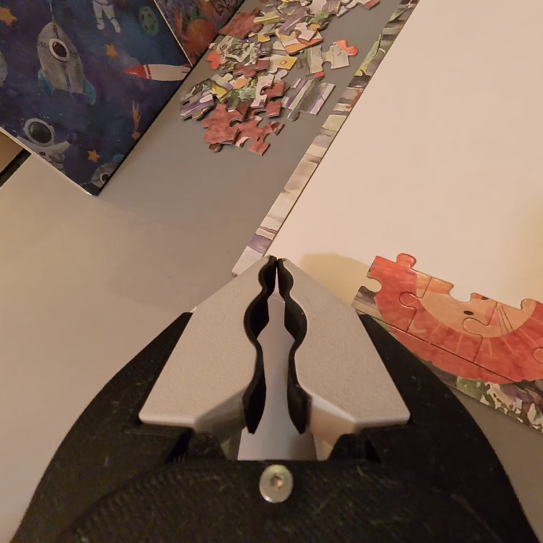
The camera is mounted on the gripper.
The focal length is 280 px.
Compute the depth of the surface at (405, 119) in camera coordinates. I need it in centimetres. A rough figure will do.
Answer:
20 centimetres
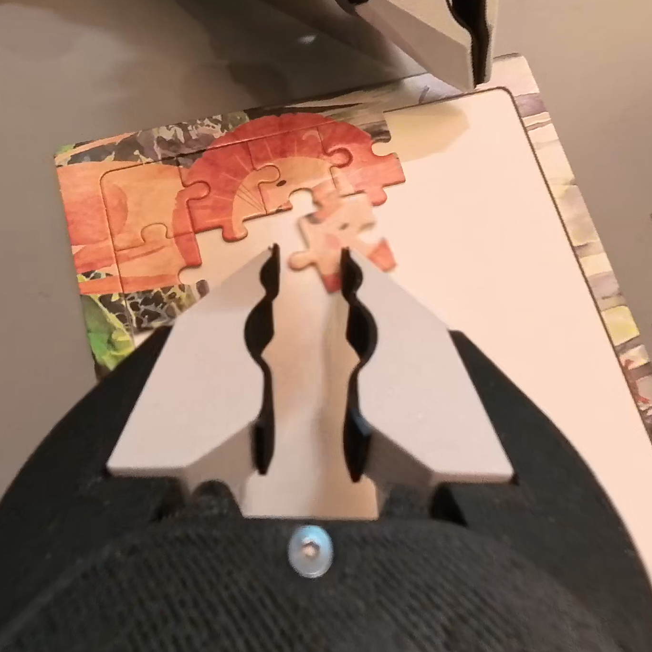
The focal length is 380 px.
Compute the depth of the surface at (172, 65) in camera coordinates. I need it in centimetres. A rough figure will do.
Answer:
16 centimetres
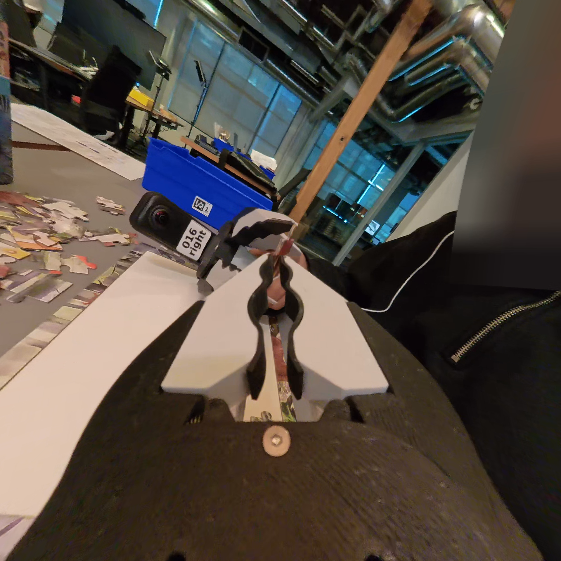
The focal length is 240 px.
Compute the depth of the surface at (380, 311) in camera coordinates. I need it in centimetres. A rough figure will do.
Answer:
33 centimetres
